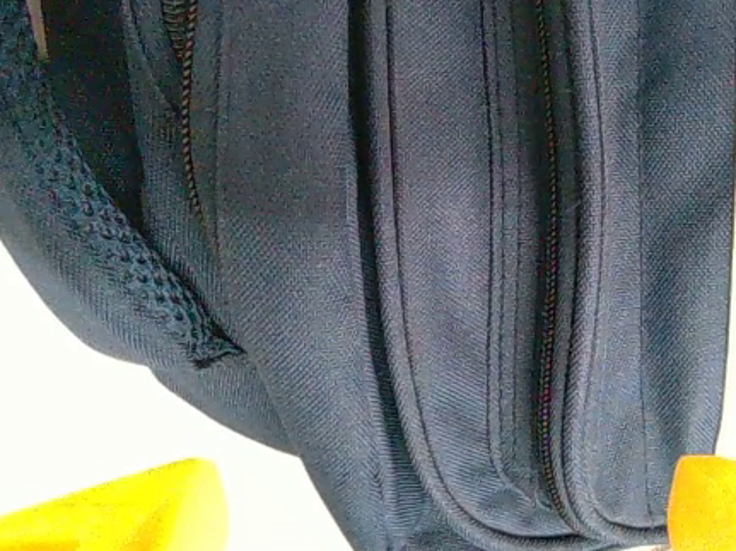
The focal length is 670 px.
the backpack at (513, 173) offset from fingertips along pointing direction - 6.8 cm.
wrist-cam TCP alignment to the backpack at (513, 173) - Right: 1.4 cm, up: 2.1 cm.
